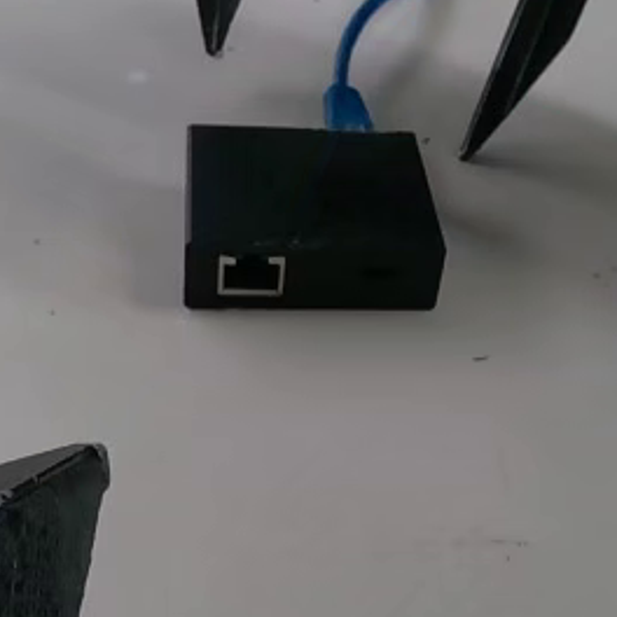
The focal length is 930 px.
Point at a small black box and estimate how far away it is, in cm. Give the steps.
Pixel: (302, 218)
Opposite edges: (188, 216), (438, 220)
Size in pixels = √((438 − 188)² + (220 − 216)²) = 250 px
Physical size ≈ 5.4 cm
Depth = focal length × physical size / size in pixels = 930 × 5.4 / 250 = 20.1 cm
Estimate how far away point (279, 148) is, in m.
0.214
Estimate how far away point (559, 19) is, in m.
0.216
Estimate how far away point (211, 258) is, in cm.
19.1
